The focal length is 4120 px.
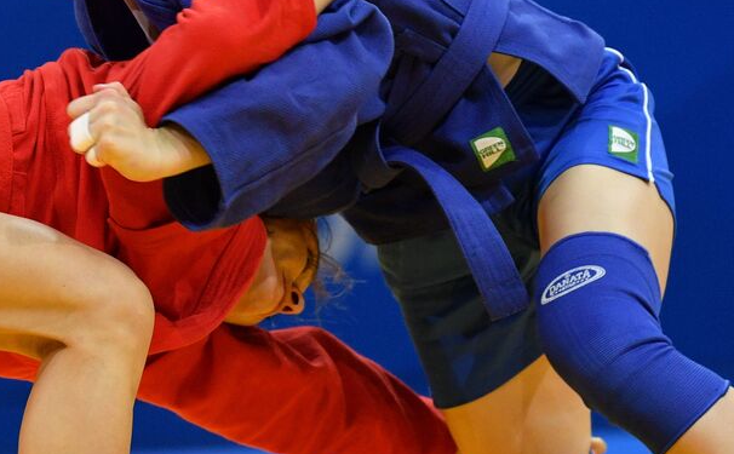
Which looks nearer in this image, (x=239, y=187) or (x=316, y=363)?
(x=239, y=187)

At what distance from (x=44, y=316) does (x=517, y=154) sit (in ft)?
3.28

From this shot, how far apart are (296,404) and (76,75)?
0.70 metres

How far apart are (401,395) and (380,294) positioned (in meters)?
4.87

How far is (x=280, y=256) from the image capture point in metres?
5.90

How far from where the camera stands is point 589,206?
18.1 ft

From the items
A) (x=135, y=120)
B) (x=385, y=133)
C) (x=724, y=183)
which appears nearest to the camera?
(x=135, y=120)

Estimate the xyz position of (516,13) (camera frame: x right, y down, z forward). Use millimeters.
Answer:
(213, -303, 5867)

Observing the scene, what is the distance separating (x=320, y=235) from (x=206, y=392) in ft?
1.87

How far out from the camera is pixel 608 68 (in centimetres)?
605

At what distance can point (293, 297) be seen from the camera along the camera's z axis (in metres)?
6.01

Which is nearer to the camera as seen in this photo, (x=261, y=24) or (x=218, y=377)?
(x=261, y=24)

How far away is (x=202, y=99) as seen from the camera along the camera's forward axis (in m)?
5.01

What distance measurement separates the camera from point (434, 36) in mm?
5637

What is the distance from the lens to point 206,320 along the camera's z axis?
5414mm

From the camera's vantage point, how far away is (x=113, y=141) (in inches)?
188

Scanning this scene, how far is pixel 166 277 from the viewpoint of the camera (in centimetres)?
538

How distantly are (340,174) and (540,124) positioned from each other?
332mm

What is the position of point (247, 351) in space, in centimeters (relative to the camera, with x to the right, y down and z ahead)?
(-17, 18, 592)

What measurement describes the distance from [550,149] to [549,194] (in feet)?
0.51

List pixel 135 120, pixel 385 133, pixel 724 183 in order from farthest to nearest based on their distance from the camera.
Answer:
1. pixel 724 183
2. pixel 385 133
3. pixel 135 120

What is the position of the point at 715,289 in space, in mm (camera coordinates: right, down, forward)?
(946, 171, 11219)

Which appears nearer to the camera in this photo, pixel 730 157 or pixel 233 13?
pixel 233 13
